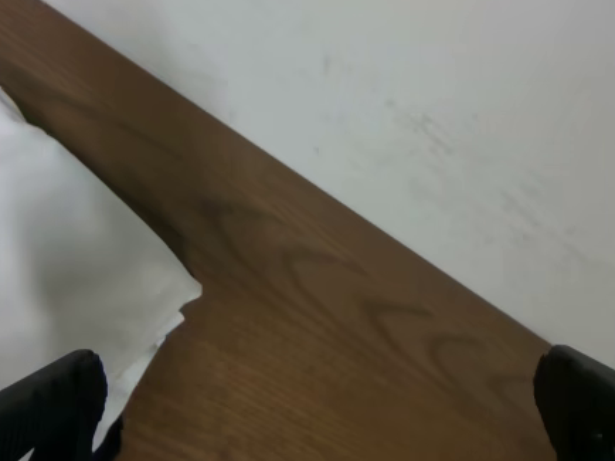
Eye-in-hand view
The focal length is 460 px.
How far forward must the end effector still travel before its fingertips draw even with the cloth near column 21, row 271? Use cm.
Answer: 13.3 cm
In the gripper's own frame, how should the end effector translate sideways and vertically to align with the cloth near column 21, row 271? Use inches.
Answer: 6.3 in left, then 2.6 in down
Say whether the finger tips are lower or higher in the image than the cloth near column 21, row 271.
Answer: lower
